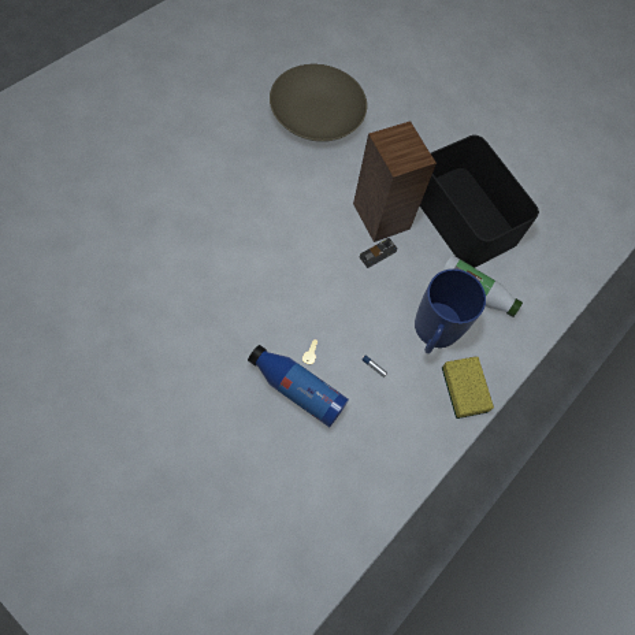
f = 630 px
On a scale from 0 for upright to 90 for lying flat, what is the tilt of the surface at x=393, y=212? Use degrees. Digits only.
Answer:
0
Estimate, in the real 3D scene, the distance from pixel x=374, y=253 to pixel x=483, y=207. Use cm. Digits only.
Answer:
23.5
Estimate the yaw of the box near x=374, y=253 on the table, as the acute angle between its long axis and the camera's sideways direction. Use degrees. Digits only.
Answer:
33
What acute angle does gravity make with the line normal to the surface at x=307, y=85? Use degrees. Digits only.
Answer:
36
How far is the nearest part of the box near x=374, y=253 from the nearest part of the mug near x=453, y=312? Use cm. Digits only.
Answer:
10.5
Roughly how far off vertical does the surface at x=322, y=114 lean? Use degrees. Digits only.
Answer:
90
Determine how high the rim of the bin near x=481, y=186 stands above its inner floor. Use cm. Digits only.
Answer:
9.0
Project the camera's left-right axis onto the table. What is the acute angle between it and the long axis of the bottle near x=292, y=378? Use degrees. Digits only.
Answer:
36
